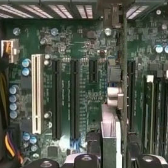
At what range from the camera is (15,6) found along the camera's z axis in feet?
0.575

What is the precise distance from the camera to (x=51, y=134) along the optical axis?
280 mm

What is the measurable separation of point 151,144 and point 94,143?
0.531ft

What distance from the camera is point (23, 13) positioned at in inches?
8.45

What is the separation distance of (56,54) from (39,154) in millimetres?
116

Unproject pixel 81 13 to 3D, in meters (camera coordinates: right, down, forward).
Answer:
(-0.002, -0.062, 0.210)

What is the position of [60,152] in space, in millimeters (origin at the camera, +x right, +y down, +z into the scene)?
(-26, 77, 283)

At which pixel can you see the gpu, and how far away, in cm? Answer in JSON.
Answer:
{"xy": [111, 158], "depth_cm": 12.9}

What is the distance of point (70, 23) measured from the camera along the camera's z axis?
10.30 inches

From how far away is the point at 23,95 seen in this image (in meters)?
0.275

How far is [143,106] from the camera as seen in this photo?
0.270 m

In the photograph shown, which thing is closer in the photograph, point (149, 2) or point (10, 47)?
point (149, 2)

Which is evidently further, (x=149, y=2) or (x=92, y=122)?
(x=92, y=122)

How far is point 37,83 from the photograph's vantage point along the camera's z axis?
10.28 inches

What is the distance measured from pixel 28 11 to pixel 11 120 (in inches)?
5.16

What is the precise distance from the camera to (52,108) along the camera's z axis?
27.4 cm

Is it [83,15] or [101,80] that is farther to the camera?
[101,80]

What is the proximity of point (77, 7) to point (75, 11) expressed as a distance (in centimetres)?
1.9
